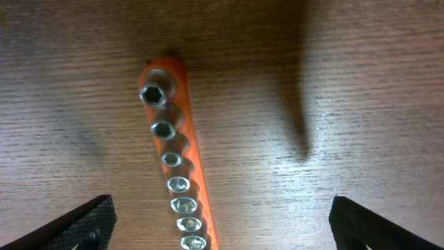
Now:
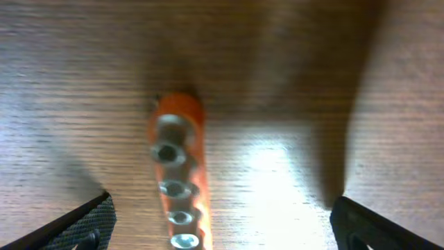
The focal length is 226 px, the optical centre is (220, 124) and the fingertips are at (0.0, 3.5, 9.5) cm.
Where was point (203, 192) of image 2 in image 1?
[193, 145]
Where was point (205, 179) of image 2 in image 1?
[193, 132]
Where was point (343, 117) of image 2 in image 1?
[295, 69]
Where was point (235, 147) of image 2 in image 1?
[217, 103]
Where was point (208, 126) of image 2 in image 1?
[191, 84]
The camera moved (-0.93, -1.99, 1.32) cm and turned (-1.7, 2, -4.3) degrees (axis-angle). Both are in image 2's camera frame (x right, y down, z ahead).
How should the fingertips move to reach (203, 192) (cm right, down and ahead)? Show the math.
Same point in image 1: (193, 145)
Lens distortion: small
Without the rotation = (193, 145) rotated by (1.7, -2, 4.3) degrees = (184, 136)
Parallax in y = 136 - 192 = -56 px
Pixels from centre = 136 - 124 = 12 px
Depth = (focal length * move down - pixels from centre * move ahead) / parallax = (226 * (-1.99) - 12 * 1.32) / (-56) = (-449.74 - 15.84) / (-56) = -465.58 / (-56) = 8.3 cm
Right of the camera = (x - centre x) * depth / focal length = (203 - 220) * 8.3 / 226 = -0.6 cm
Down from the camera = (y - centre y) * depth / focal length = (192 - 124) * 8.3 / 226 = 2.5 cm
From the fingertips = (right, down, depth) - fingertips = (-0.6, 2.5, 8.3) - (0.0, 3.5, 9.5) = (-0.6, -1.0, -1.2) cm
Between the fingers? maybe
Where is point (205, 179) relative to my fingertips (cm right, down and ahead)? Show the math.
Same point in image 1: (193, 132)
Lens distortion: small
Without the rotation = (193, 132) rotated by (1.7, -2, 4.3) degrees = (185, 123)
Parallax in y = 123 - 179 = -56 px
Pixels from centre = 123 - 124 = -1 px
Depth = (focal length * move down - pixels from centre * move ahead) / parallax = (226 * (-1.99) - (-1) * 1.32) / (-56) = (-449.74 - (-1.32)) / (-56) = -448.42 / (-56) = 8.0 cm
Right of the camera = (x - centre x) * depth / focal length = (205 - 220) * 8.0 / 226 = -0.5 cm
Down from the camera = (y - centre y) * depth / focal length = (179 - 124) * 8.0 / 226 = 1.9 cm
From the fingertips = (right, down, depth) - fingertips = (-0.5, 1.9, 8.0) - (0.0, 3.5, 9.5) = (-0.5, -1.6, -1.5) cm
Between the fingers? no
